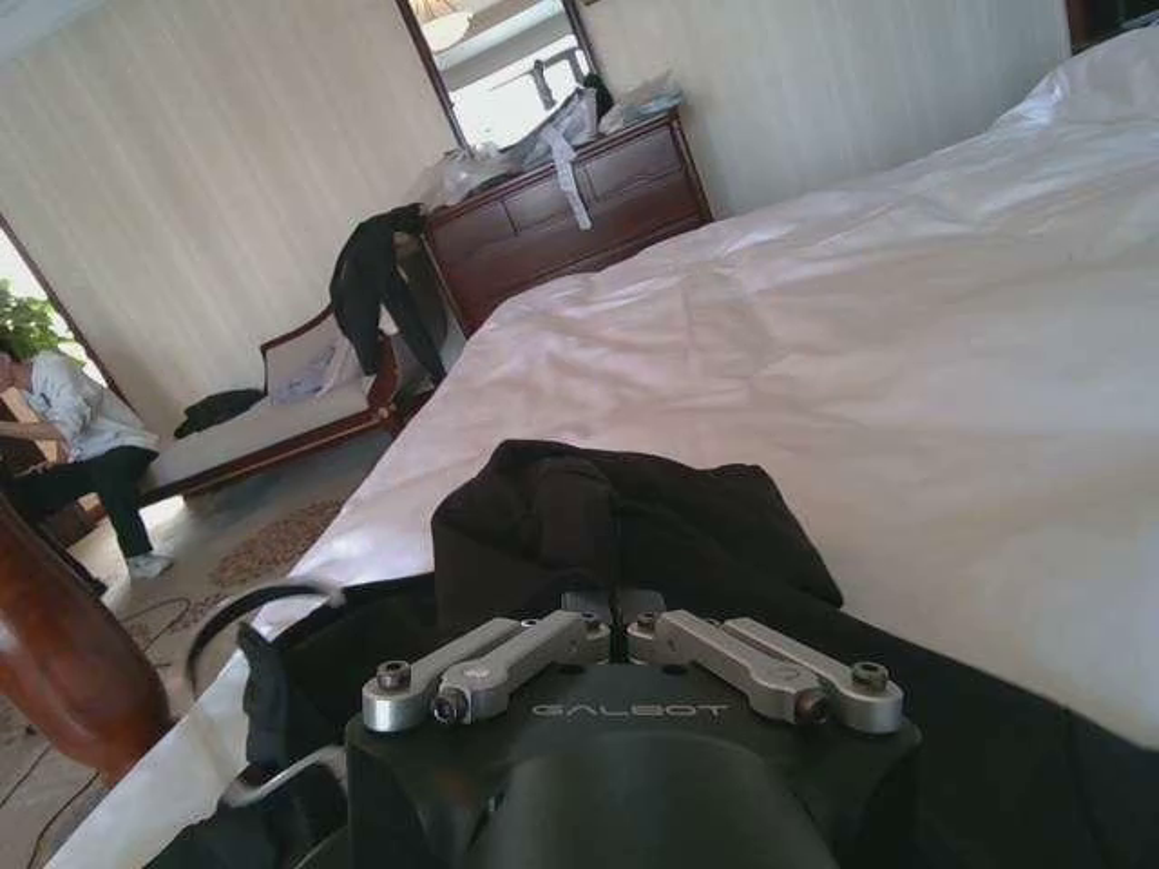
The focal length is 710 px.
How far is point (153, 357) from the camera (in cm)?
389.6
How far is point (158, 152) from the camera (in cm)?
345.5
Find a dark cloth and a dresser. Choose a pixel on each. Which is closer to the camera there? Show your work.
Dark cloth: pixel (210, 411), depth: about 374.7 cm
Dresser: pixel (509, 239), depth: about 296.7 cm
Comparison: 296.7 < 374.7
Closer to the camera: dresser
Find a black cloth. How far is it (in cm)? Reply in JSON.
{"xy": [368, 281], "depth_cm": 273.4}
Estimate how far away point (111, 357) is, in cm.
392.5
